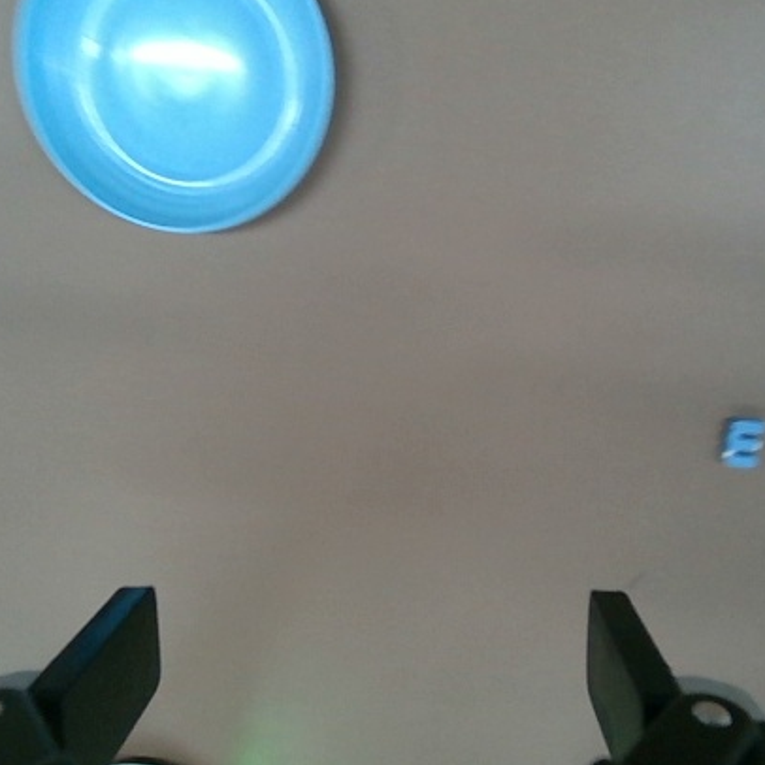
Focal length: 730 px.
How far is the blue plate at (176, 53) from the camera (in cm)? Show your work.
Actual size ≈ 20.0 cm
Edge pixels: (16, 63), (332, 63)
Size in the image = 332 - 16 = 316 px
Depth = focal length * actual size / size in the image = 730 * 20.0 / 316 = 46.2 cm
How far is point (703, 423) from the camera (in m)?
0.538
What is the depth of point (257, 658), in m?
0.611
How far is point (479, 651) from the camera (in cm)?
60.1
